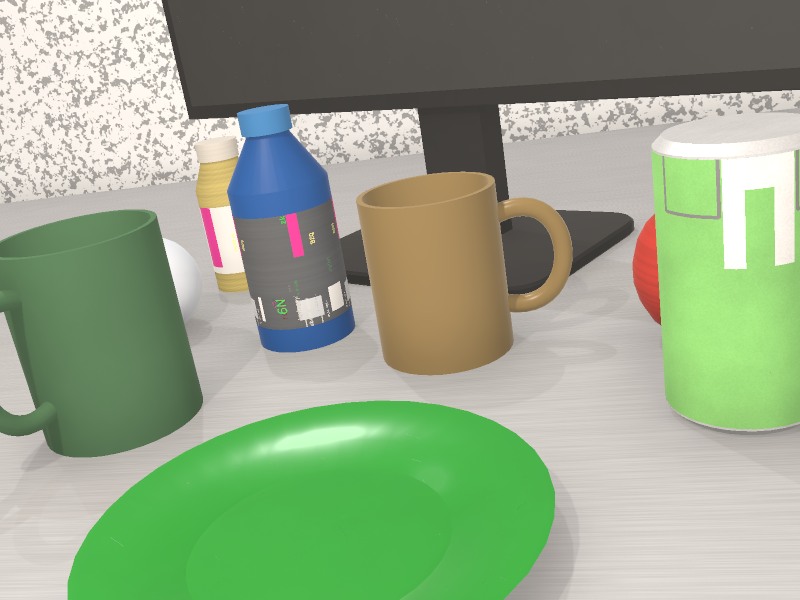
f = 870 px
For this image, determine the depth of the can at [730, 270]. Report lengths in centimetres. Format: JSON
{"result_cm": 33.4}

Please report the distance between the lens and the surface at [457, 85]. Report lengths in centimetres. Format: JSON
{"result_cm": 60.6}

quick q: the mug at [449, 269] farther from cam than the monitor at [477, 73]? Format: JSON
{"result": false}

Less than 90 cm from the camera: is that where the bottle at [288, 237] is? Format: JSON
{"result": true}

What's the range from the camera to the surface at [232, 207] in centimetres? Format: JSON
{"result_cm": 50.8}

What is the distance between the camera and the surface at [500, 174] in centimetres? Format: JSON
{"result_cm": 64.3}

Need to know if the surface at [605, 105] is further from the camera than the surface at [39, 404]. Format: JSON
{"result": true}

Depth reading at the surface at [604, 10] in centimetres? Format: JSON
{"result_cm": 52.1}

